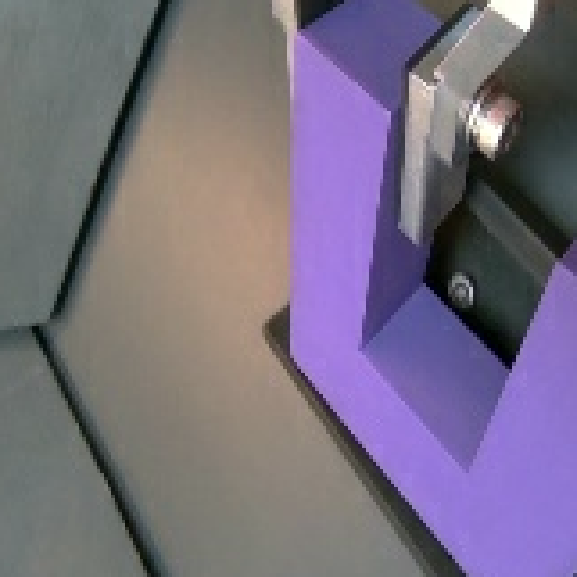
- more distant of the point at column 535, row 471 / the point at column 8, row 539: The point at column 8, row 539
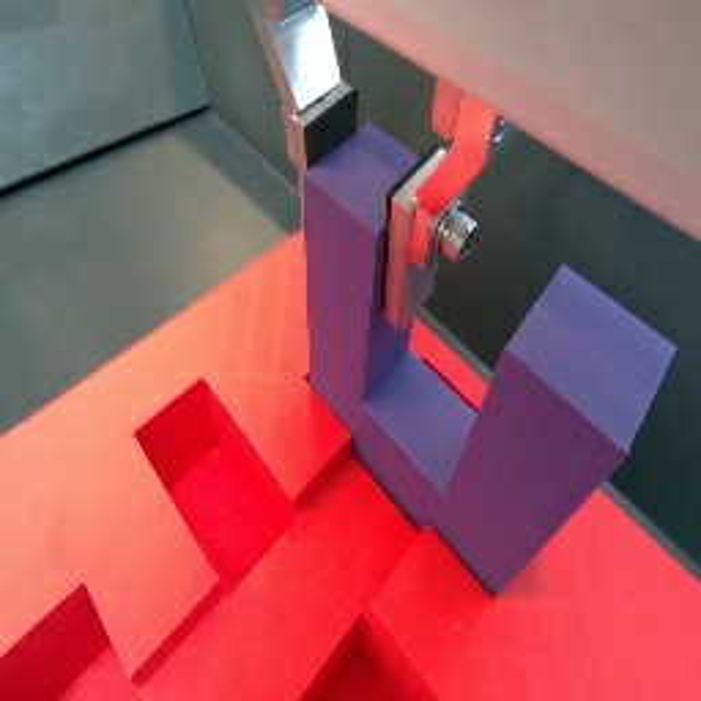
- more distant of the point at column 453, row 631 / the point at column 231, row 228: The point at column 231, row 228
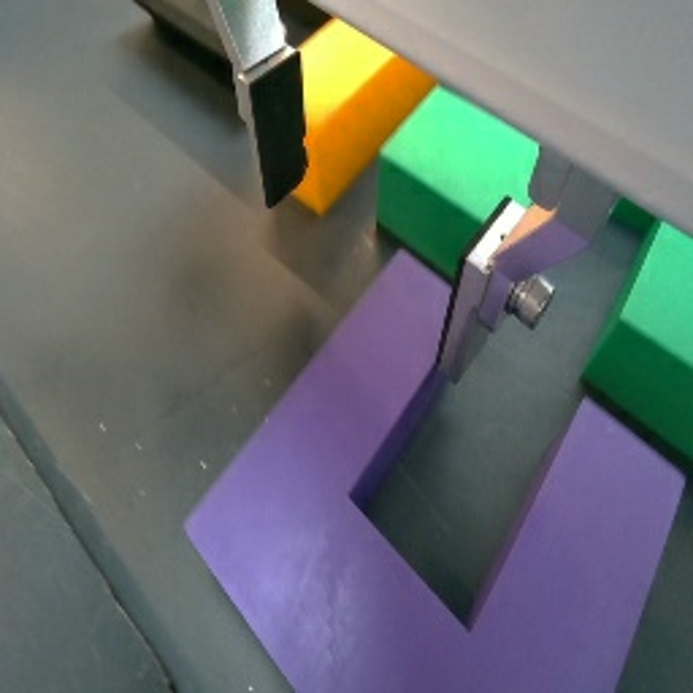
- more distant of the point at column 60, row 550 / the point at column 396, row 69: The point at column 396, row 69
